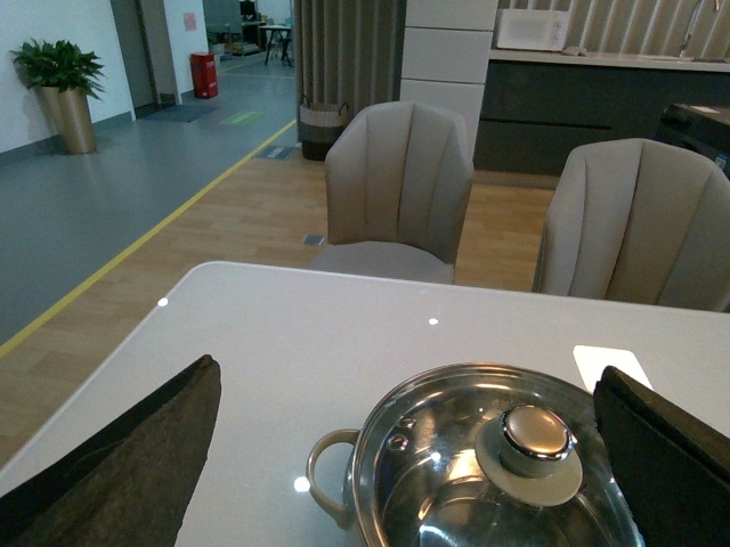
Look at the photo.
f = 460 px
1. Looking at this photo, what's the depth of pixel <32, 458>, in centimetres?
48.9
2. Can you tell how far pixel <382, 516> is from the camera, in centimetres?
34.6
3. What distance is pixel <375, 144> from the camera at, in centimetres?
141.2
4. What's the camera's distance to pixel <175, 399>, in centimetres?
8.2
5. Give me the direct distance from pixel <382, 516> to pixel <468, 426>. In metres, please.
0.106
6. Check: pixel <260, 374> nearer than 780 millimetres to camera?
yes
